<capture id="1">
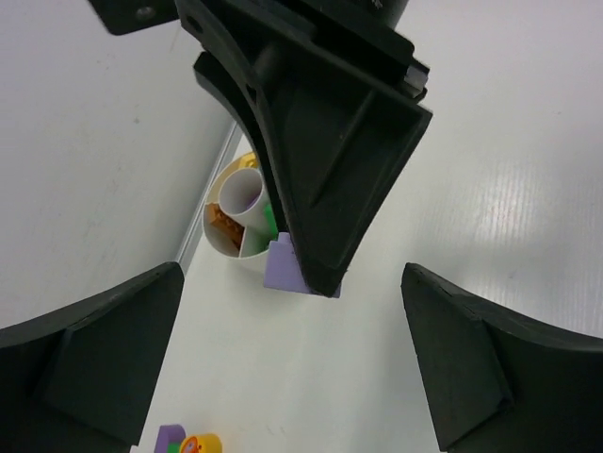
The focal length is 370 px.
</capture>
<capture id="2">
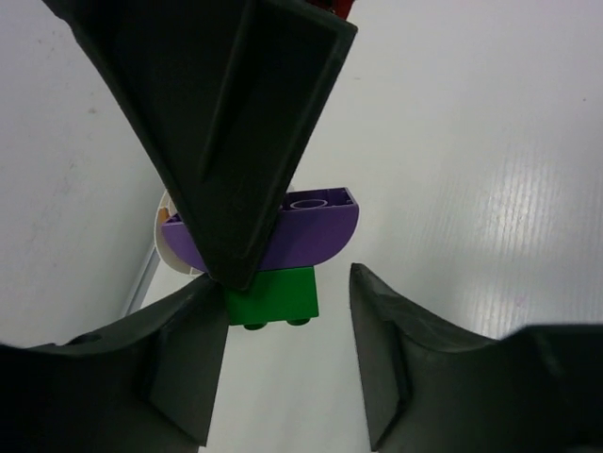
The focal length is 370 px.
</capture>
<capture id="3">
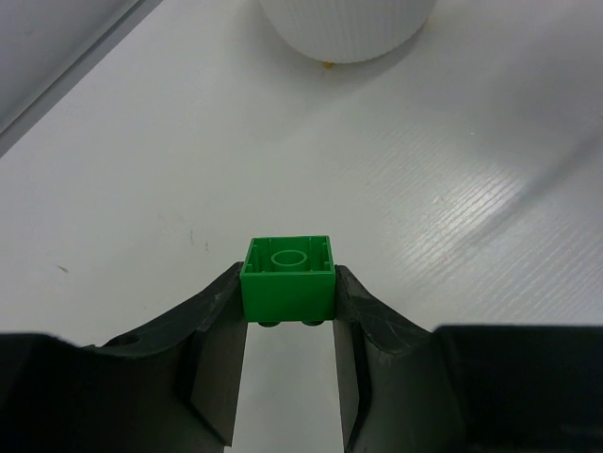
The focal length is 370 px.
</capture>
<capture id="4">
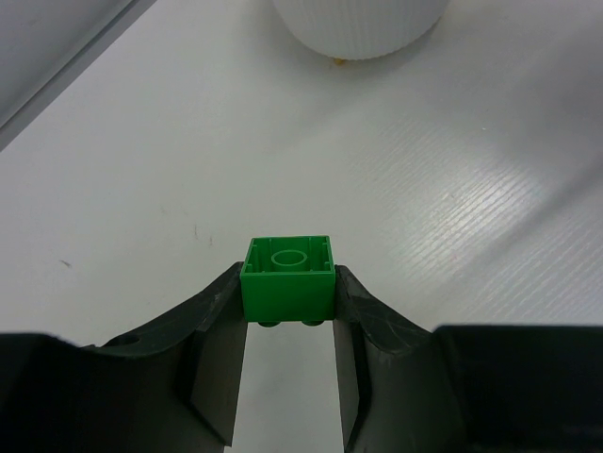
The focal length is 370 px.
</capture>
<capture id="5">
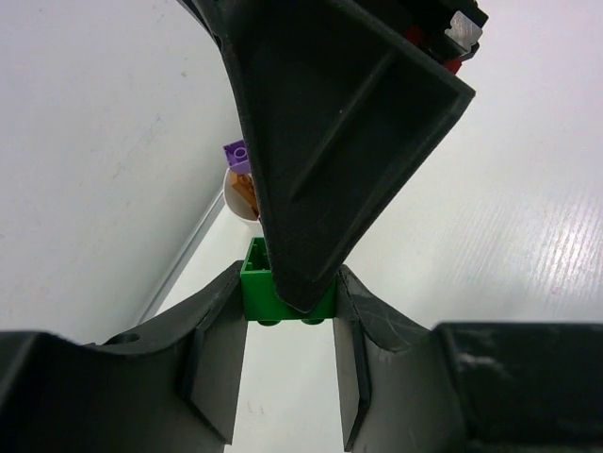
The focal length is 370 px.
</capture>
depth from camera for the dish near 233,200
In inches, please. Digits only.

17.3

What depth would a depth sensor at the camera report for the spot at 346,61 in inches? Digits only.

3.8

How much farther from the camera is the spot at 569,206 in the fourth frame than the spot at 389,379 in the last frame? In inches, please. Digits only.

8.0

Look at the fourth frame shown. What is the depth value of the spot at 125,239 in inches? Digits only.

13.0

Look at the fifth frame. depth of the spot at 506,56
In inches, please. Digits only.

17.7

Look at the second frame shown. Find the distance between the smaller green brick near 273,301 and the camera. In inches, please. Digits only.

4.9

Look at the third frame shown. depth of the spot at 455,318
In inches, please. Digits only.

10.2

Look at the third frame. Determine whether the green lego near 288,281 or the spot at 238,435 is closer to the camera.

green lego near 288,281

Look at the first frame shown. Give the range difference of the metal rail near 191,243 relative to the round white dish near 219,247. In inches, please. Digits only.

6.4

